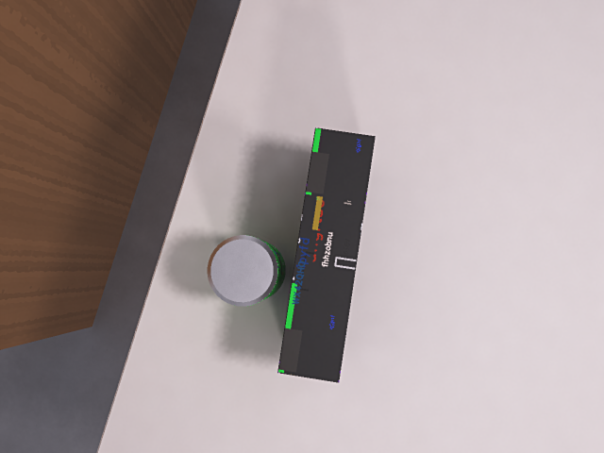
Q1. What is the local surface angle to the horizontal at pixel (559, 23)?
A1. ~0°

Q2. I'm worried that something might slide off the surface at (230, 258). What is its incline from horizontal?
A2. ~0°

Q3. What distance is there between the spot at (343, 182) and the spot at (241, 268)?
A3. ~12 centimeters

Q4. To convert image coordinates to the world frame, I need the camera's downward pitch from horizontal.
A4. ~86°

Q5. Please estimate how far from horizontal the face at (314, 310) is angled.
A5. ~0°

